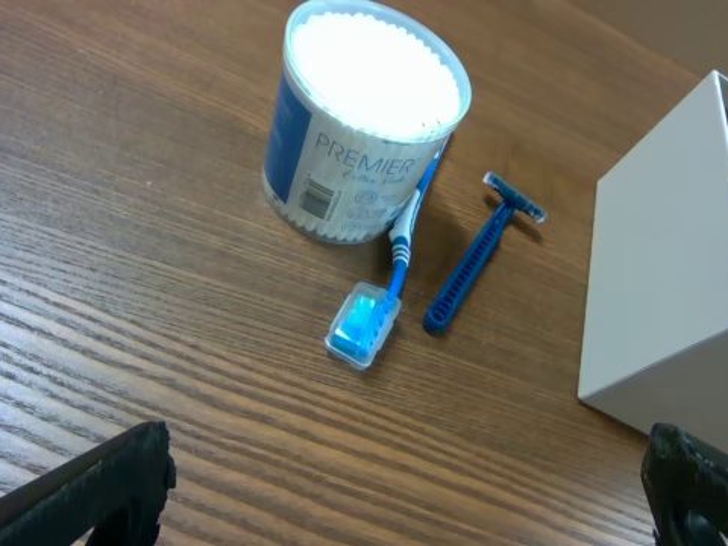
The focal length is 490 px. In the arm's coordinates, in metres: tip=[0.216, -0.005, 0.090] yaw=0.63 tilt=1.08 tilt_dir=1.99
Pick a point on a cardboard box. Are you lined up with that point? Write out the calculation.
Cardboard box: at (713, 288)
Spot straight below the gripper: (298, 517)
Gap right in the picture ≈ 0.141 m
Gap up in the picture ≈ 0.082 m
Picture right, in the arm's axes = (cos(yaw), sin(yaw)) = (cos(0.63), sin(0.63)) = (0.808, 0.589)
Picture up, in the arm's axes = (-sin(yaw), cos(yaw)) = (-0.589, 0.808)
Move = gap right × picture right + gap up × picture up = 0.141 × (0.808, 0.589) + 0.082 × (-0.589, 0.808) = (0.066, 0.149) m
Target = tip + move = (0.216, -0.005) + (0.066, 0.149) = (0.282, 0.144) m
Distance to move = √(0.066² + 0.149²) = 0.163 m
Lined up (within 0.02 m)? 0.163 ≥ 0.02, so no
